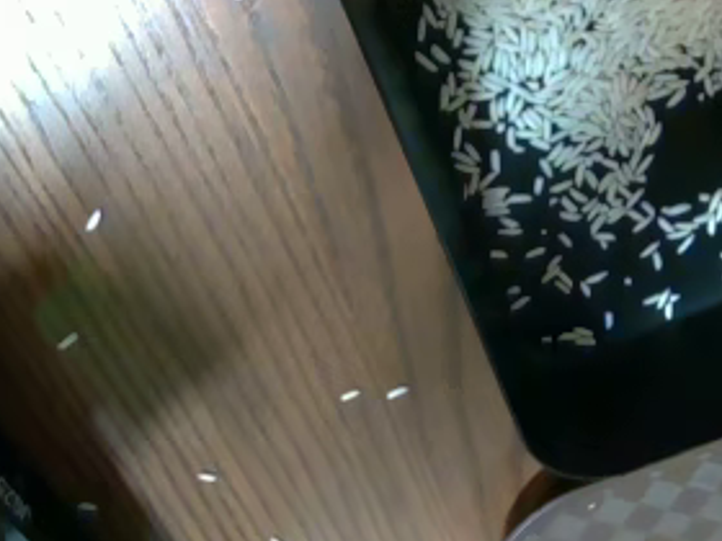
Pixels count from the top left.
Point (648, 253) — depth? A rough figure will do.
Answer: ~24 centimeters
Between point (643, 488) and point (568, 274), which is at greater depth?
Answer: point (643, 488)
Along the viewing direction, how far away is point (300, 78)? A rough figure will do.
Answer: ~20 centimeters
